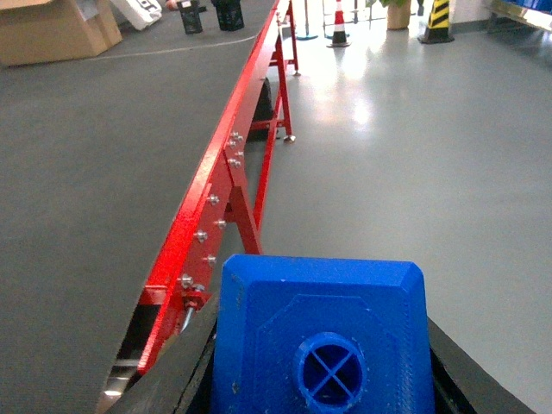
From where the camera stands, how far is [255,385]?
6.4cm

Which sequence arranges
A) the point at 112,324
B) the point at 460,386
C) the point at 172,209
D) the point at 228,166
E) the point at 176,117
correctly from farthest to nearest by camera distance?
the point at 176,117 → the point at 228,166 → the point at 172,209 → the point at 112,324 → the point at 460,386

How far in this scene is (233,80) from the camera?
3.329 feet

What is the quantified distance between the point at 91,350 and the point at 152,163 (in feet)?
1.330

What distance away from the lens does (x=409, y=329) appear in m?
0.067

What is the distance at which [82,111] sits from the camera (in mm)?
978

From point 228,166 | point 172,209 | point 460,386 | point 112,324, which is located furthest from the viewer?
point 228,166

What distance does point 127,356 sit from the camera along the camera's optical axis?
385 millimetres

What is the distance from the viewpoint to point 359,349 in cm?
6.6

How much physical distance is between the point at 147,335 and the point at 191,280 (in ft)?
0.276

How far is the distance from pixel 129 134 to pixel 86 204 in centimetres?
27.8

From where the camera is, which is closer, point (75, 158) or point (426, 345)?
point (426, 345)

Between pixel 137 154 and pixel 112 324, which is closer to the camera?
pixel 112 324

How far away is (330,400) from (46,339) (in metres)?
0.444

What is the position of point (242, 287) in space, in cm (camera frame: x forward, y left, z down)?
(6.7, 0.8, 1.4)

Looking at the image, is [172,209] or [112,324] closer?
[112,324]

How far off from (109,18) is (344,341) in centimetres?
195.8

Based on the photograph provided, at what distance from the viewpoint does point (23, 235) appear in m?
0.553

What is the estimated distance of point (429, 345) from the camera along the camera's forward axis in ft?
0.229

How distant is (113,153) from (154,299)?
0.451 m

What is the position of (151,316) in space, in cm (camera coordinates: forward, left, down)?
(42.7, 16.4, 12.4)

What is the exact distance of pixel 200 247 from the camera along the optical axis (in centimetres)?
52.4

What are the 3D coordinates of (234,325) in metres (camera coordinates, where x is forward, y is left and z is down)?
(0.067, 0.010, 0.021)
